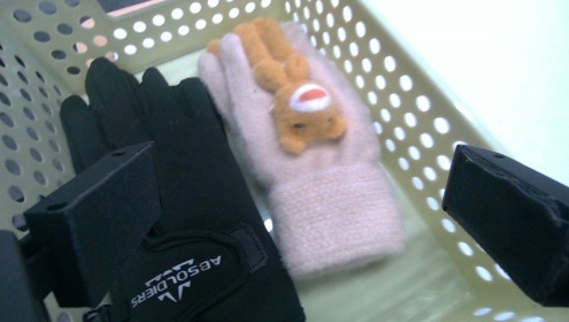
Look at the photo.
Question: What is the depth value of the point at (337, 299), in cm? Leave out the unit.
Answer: 16.9

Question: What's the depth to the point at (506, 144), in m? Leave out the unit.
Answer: 0.221

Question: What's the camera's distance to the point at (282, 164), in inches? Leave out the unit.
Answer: 6.7

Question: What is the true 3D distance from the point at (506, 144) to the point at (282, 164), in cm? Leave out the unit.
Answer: 18.0

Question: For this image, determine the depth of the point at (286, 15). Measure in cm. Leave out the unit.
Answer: 25.0

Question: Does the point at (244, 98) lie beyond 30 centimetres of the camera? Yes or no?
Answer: No

